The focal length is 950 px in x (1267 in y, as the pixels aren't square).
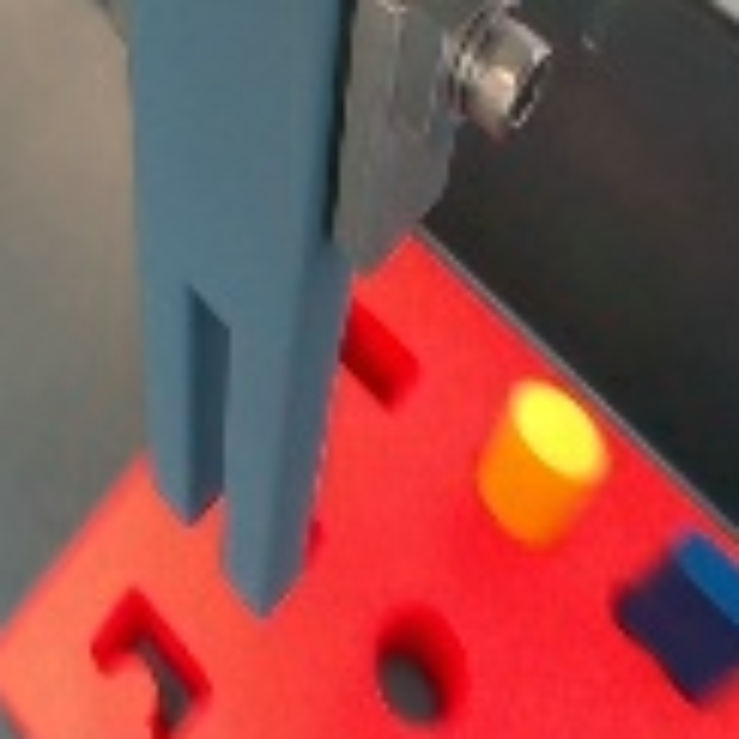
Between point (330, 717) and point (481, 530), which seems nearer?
point (330, 717)

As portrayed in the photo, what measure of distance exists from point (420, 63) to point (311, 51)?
0.02 metres

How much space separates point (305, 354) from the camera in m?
0.17

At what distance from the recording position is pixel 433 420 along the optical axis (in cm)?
40.9

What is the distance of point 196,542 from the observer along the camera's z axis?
36.9cm

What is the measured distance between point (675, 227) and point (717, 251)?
18 mm

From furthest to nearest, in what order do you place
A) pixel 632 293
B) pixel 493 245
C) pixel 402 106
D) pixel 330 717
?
1. pixel 493 245
2. pixel 632 293
3. pixel 330 717
4. pixel 402 106

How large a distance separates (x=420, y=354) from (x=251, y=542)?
0.706 ft

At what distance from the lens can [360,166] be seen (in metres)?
0.12

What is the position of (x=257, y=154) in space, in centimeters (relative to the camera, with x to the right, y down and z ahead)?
(-1.7, -2.4, 13.9)

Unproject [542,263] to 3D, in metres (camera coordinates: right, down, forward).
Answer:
(0.082, -0.039, 0.473)

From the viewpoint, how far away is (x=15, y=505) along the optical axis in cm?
41.6

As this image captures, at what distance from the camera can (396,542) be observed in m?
0.39

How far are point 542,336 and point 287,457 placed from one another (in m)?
0.32

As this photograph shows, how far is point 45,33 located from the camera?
51.3cm

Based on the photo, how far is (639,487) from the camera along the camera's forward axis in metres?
0.41

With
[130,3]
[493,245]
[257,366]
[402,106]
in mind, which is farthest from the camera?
[493,245]

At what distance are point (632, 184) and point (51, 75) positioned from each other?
306mm

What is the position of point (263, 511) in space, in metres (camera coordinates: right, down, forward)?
(-0.023, 0.022, 0.201)

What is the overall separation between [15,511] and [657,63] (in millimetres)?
312

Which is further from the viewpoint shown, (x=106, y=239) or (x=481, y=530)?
(x=106, y=239)

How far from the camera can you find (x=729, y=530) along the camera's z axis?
0.47 m

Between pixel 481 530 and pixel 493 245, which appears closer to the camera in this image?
pixel 481 530
